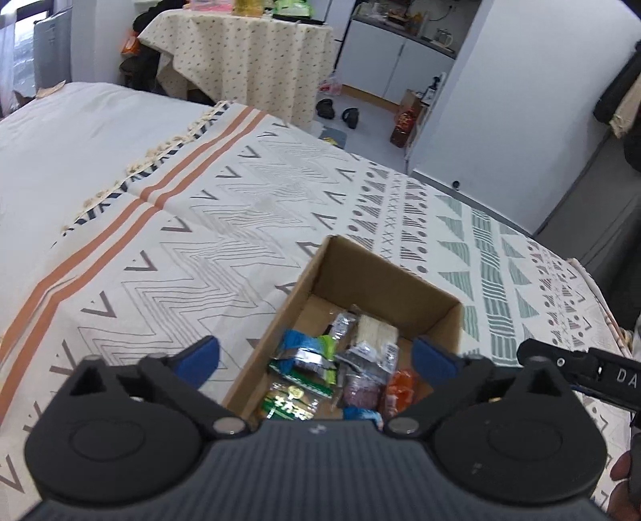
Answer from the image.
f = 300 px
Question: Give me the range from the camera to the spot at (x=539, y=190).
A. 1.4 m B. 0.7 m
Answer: A.

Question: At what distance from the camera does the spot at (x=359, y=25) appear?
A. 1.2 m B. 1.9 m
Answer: B.

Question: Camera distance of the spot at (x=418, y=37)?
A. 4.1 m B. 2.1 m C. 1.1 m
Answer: B.

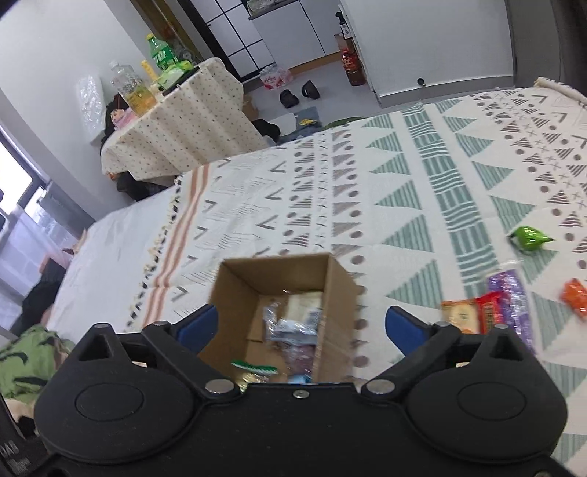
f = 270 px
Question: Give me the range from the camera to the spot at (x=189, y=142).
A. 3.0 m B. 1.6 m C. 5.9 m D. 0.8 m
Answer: D.

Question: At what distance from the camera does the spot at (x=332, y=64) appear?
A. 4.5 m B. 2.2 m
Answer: B.

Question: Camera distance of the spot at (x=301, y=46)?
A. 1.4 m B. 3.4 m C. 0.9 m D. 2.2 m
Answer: D.

